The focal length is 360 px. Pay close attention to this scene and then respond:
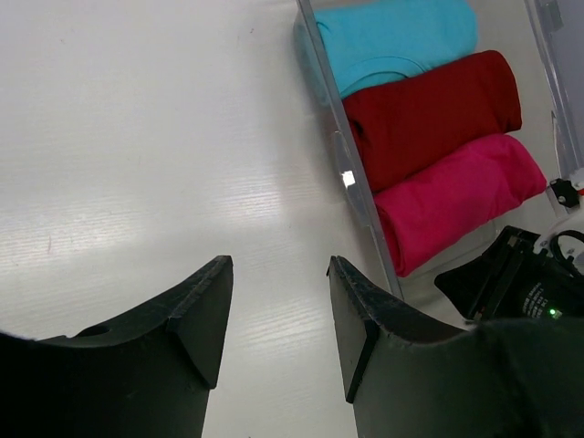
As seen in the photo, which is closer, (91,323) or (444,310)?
(91,323)

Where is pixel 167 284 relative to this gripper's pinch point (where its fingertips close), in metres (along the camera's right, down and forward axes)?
(-0.119, 0.043, 0.201)

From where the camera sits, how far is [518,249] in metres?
0.314

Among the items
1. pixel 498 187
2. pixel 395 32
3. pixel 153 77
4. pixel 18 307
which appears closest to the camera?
pixel 18 307

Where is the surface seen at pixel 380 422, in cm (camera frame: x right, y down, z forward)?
(1.8, 4.2, 7.5)

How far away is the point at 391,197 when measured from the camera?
378 millimetres

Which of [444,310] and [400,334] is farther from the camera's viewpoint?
[444,310]

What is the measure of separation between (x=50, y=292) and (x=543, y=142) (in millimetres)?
658

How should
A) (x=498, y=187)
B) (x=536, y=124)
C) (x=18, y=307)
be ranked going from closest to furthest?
1. (x=18, y=307)
2. (x=498, y=187)
3. (x=536, y=124)

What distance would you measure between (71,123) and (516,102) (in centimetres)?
50.4

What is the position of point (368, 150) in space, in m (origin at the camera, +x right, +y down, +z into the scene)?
(0.075, -0.075, 0.363)

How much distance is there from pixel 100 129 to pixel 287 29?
23.0cm

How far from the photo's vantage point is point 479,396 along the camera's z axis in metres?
0.037

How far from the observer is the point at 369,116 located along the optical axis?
0.365 metres

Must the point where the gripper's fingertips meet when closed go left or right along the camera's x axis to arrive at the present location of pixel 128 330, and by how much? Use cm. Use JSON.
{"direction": "left", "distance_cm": 2.9}

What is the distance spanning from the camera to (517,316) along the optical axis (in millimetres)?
315

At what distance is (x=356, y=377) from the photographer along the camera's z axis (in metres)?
0.091

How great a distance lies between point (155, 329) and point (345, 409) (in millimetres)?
396

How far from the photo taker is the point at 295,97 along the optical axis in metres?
0.404

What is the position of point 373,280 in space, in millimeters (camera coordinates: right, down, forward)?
(95, 68, 429)

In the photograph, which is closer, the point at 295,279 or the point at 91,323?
the point at 91,323

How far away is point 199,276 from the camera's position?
11.7 centimetres

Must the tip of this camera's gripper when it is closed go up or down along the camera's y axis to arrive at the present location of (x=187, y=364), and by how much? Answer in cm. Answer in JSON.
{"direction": "down", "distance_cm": 1.9}

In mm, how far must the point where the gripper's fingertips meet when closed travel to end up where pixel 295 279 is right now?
250

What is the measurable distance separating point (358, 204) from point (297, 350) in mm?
176

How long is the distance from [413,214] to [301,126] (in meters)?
0.158

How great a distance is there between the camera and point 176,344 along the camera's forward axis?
8.1cm
